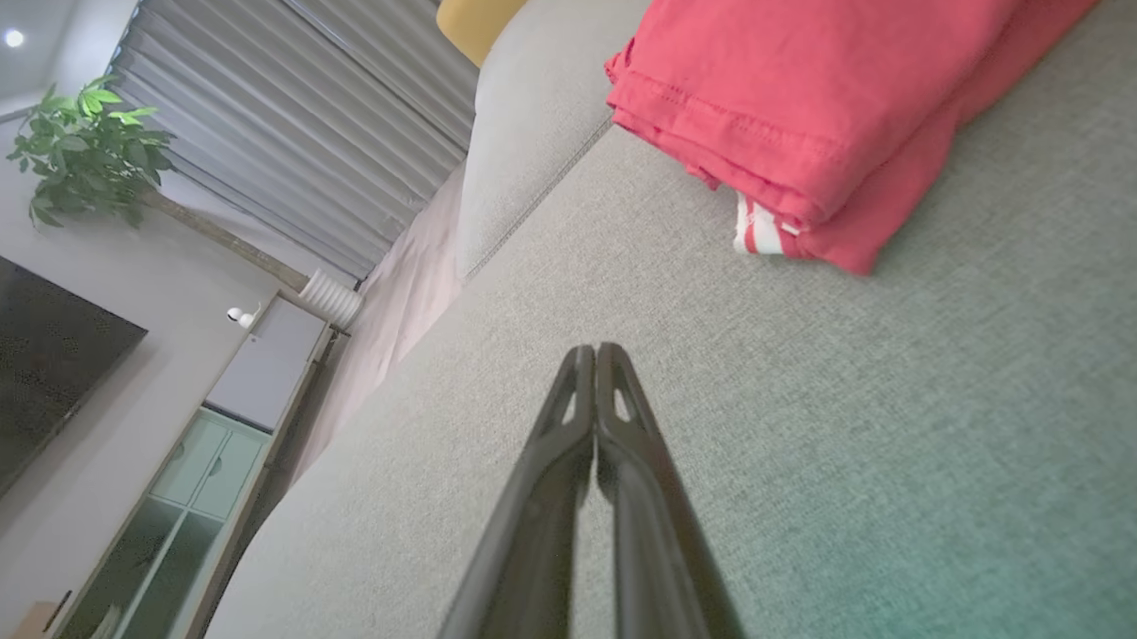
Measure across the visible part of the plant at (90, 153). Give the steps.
Real size ≈ 71.0 cm
Edges: (89, 83), (91, 213)
Size in pixels = √((91 − 89)² + (213 − 83)²) = 130 px
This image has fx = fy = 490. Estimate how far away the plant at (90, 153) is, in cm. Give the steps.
Depth = focal length × real size / size in pixels = 490 × 71.0 / 130 = 267.6 cm
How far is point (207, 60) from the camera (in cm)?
308.6
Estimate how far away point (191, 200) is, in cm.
330.2
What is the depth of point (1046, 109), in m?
0.136
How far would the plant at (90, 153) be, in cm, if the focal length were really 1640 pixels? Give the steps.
Depth = focal length × real size / size in pixels = 1640 × 71.0 / 130 = 895.7 cm
